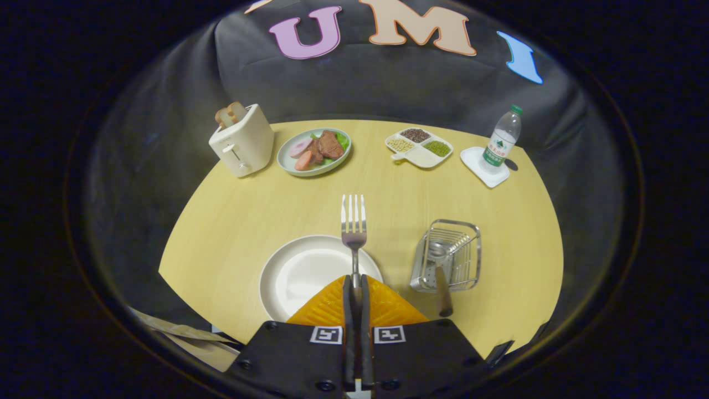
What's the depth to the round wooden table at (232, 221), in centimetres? 37.9
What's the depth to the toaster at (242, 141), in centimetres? 36.5
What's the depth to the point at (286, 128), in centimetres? 63.8
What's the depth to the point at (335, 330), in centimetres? 6.3
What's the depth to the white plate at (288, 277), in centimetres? 28.2
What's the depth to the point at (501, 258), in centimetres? 25.8
